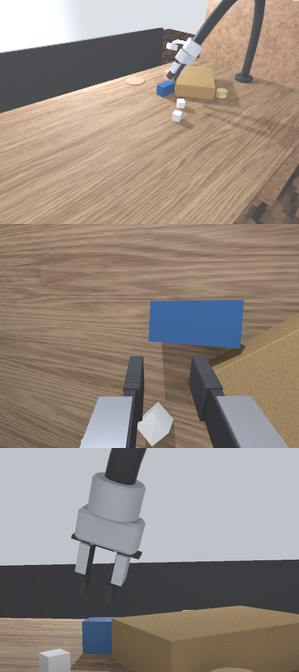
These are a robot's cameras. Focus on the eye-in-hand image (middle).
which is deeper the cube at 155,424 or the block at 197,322 The cube, by depth.
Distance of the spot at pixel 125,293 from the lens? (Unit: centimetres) Somewhere near 21.8 centimetres.
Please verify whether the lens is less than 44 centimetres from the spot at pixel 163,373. Yep.
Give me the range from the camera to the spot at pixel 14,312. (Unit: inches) Estimated at 11.6 inches.
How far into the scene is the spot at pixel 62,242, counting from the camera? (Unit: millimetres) It's 252 millimetres away.
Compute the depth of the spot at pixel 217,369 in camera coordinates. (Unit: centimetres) It's about 13.3 centimetres away.
